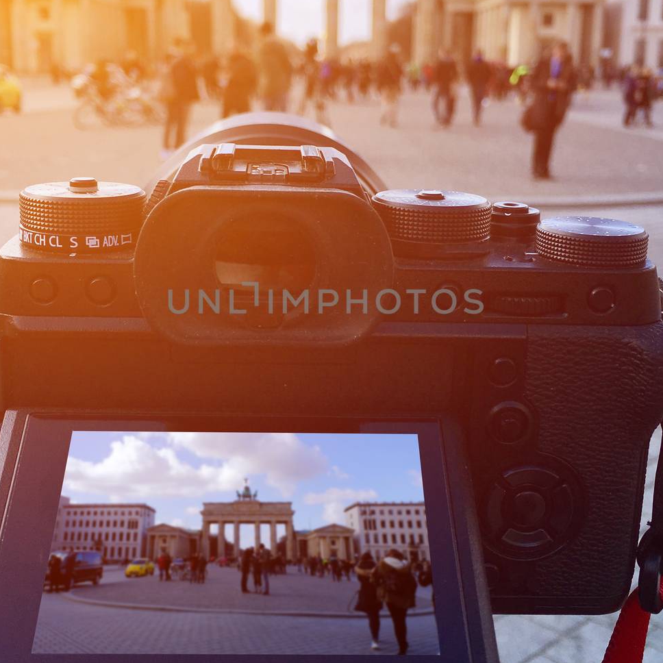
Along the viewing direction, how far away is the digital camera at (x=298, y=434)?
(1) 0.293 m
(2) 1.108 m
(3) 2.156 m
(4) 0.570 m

1

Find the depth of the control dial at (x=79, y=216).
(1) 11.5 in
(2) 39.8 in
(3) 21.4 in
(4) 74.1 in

1

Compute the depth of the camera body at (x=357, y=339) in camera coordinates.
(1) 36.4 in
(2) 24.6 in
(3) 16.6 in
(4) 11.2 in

4

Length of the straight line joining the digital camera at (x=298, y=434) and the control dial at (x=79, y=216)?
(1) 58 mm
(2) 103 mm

1

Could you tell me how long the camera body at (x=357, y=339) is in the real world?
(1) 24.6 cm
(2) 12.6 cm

2

